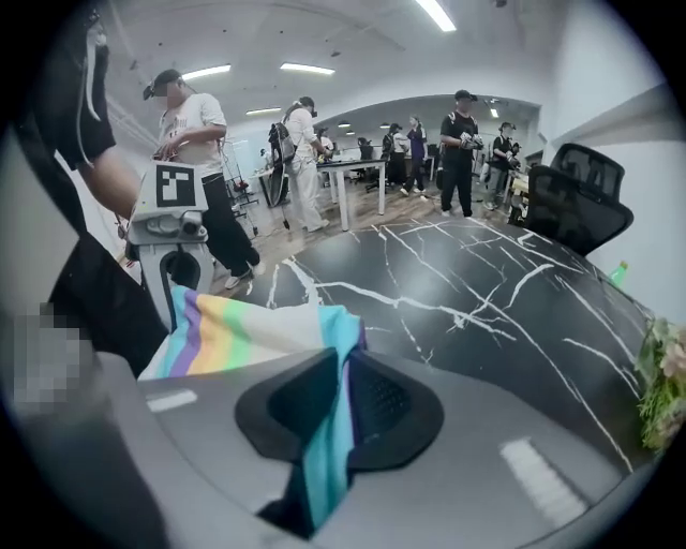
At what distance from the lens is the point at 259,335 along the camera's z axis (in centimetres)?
11.6

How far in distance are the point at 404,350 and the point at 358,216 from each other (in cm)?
234.4

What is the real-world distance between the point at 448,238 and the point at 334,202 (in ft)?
9.925

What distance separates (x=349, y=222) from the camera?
213.6 cm

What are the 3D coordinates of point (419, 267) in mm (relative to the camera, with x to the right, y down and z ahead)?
(89, -3, 190)

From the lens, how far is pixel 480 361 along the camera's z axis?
0.312 ft

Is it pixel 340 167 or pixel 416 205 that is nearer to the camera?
pixel 340 167

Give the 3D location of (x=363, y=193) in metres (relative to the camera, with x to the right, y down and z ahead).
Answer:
(0.360, -1.672, 3.321)

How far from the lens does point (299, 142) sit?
4.239ft

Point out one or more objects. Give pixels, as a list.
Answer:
- black office chair (580, 199)

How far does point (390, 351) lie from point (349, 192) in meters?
3.837

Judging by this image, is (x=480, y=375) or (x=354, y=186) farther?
(x=354, y=186)

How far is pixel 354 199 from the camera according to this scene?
2977mm

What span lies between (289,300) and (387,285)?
10.7 cm

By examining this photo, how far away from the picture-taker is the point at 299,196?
5.444 feet

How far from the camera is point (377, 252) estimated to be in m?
0.225

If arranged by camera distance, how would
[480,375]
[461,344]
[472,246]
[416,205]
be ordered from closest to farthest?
[480,375], [461,344], [472,246], [416,205]

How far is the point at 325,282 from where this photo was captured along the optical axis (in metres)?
0.186
